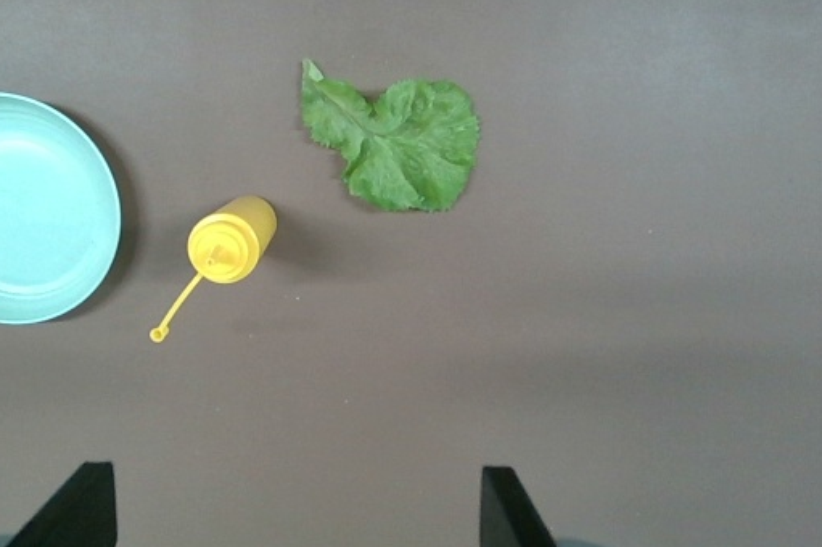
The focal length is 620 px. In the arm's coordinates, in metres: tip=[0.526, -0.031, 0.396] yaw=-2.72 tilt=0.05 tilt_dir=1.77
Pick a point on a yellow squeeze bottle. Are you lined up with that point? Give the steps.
Yellow squeeze bottle: pixel (229, 242)
Spot straight below the gripper: (333, 247)
Gap right in the image ~ -0.063 m
Gap up in the image ~ 0.028 m
Image right, in the arm's axes = (cos(yaw), sin(yaw)) = (cos(-2.72), sin(-2.72)) = (-0.912, -0.409)
Image up, in the arm's axes = (-sin(yaw), cos(yaw)) = (0.409, -0.912)
Move = gap right * image right + gap up * image up = -0.063 * (-0.912, -0.409) + 0.028 * (0.409, -0.912) = (0.069, 0.000) m
Goal = tip + move = (0.526, -0.031) + (0.069, 0.000) = (0.595, -0.031) m
Distance to move = sqrt(0.069**2 + 0.000**2) = 0.069 m
Lined up (within 0.02 m)? 0.069 >= 0.02, so no
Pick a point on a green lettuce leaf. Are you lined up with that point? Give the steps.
Green lettuce leaf: pixel (407, 145)
Spot straight below the gripper: (333, 247)
Gap right in the image ~ 0.065 m
Gap up in the image ~ 0.088 m
Image right, in the arm's axes = (cos(yaw), sin(yaw)) = (cos(-2.72), sin(-2.72)) = (-0.912, -0.409)
Image up, in the arm's axes = (-sin(yaw), cos(yaw)) = (0.409, -0.912)
Move = gap right * image right + gap up * image up = 0.065 * (-0.912, -0.409) + 0.088 * (0.409, -0.912) = (-0.023, -0.107) m
Goal = tip + move = (0.526, -0.031) + (-0.023, -0.107) = (0.503, -0.138) m
Distance to move = sqrt((-0.023)**2 + (-0.107)**2) = 0.109 m
Lined up (within 0.02 m)? 0.109 >= 0.02, so no
